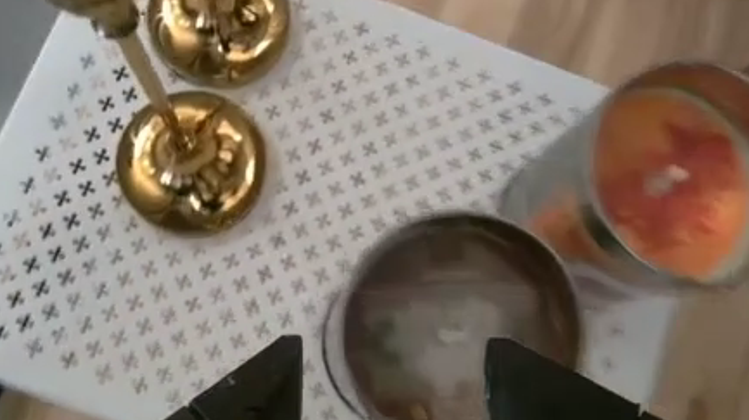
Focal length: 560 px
Is it a move to the right to line the TCP up with the metal tin candle at (658, 194)?
yes
how far in front of the tool tip is the metal tin candle at (658, 194), along the approach
Tell me briefly.
Close to 3.7 inches.
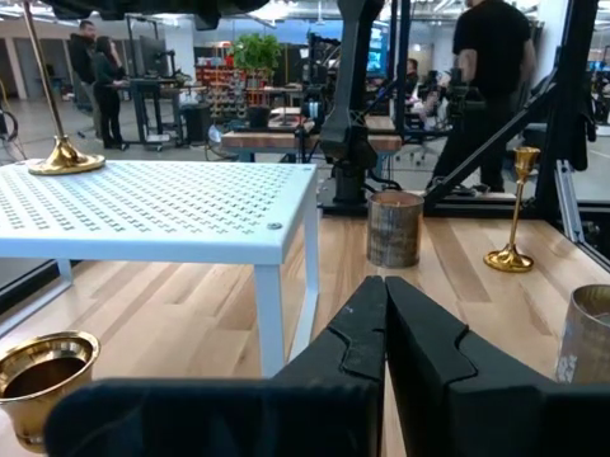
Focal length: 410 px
Is it a move to the right to line the TCP up with the white perforated stand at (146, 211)?
no
how far in front of the tool tip is the white perforated stand, along the approach
Tell me briefly.
Close to 7.4 inches.
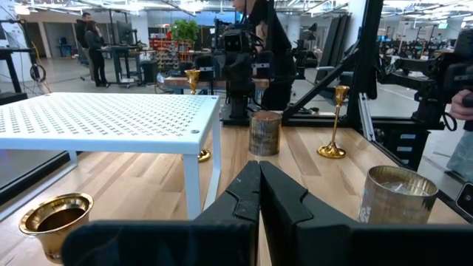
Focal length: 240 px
Is it a move to the right to line the TCP up with the white perforated stand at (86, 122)?
no
how far in front of the tool tip is the white perforated stand, along the approach
Tell me briefly.
Close to 7.4 inches.
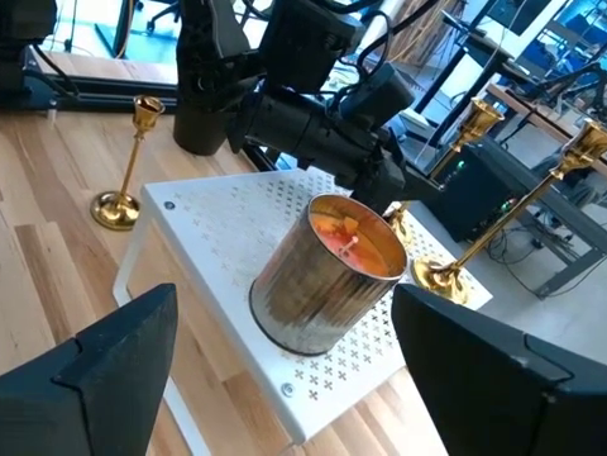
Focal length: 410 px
Is it a move to the right to line the TCP up with the metal tin candle?
yes
how far in front of the tool tip is the metal tin candle, along the approach
Tell me briefly.
Close to 4.7 inches.
